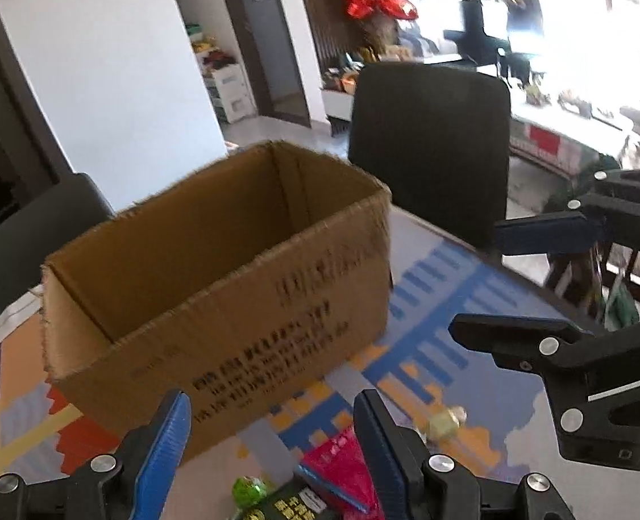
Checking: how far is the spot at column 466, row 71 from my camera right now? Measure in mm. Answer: 598 mm
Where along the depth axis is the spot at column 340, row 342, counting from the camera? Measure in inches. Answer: 10 in
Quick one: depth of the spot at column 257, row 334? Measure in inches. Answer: 8 in
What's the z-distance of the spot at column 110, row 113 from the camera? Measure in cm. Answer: 102 cm
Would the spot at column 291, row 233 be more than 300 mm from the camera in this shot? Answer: Yes
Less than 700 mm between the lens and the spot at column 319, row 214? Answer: Yes
